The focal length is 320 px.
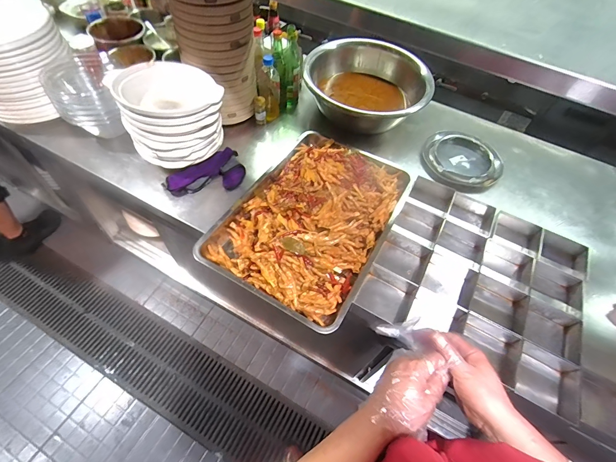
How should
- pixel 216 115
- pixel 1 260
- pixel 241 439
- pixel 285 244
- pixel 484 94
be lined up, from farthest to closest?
pixel 484 94
pixel 1 260
pixel 241 439
pixel 216 115
pixel 285 244

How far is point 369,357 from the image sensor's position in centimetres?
122.8

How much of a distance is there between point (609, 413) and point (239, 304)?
1169 millimetres

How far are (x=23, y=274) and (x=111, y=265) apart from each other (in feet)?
1.373

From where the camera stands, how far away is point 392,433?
397mm

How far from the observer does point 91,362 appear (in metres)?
1.413

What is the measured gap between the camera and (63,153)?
99.4 centimetres

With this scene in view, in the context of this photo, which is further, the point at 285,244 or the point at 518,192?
the point at 518,192

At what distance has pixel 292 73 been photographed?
3.943ft

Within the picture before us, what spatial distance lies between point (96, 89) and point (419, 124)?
1144 mm

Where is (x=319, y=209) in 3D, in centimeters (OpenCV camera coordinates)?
(3.0, -5.4, 81.0)

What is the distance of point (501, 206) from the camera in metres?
1.103

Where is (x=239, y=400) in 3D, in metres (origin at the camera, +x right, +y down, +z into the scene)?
(-0.289, 0.711, 1.346)

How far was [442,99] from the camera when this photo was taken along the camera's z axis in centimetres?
240.8

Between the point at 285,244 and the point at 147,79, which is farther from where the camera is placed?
the point at 147,79

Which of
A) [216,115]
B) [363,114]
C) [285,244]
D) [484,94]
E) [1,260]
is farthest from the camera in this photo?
[484,94]

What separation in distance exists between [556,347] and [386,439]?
715 mm

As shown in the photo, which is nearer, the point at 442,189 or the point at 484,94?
the point at 442,189

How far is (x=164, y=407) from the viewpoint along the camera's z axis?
1.338m

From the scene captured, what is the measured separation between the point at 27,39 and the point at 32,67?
0.076m

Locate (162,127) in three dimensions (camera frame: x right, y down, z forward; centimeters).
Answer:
(-39.5, -28.2, 87.2)

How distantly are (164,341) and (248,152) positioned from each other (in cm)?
100.6

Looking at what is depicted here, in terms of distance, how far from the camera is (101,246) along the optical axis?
1.751 meters
